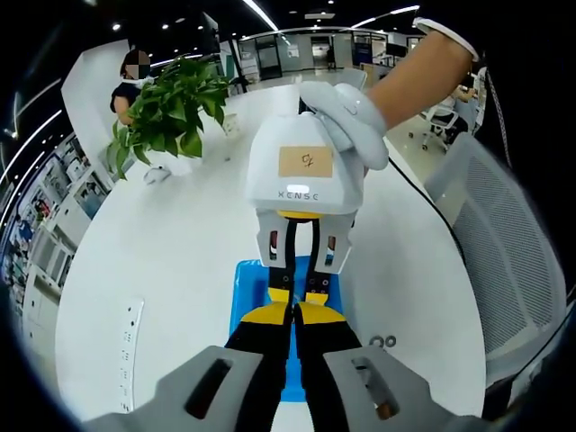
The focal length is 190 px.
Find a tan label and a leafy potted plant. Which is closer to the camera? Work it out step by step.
Tan label: at (299, 161), depth ≈ 8.9 cm
Leafy potted plant: at (166, 125), depth ≈ 34.7 cm
Depths: 8.9 < 34.7
Closer: tan label
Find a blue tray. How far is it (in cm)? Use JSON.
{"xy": [250, 279], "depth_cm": 24.3}
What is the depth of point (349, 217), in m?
0.15
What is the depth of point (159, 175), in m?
0.52
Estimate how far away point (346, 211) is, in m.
0.10
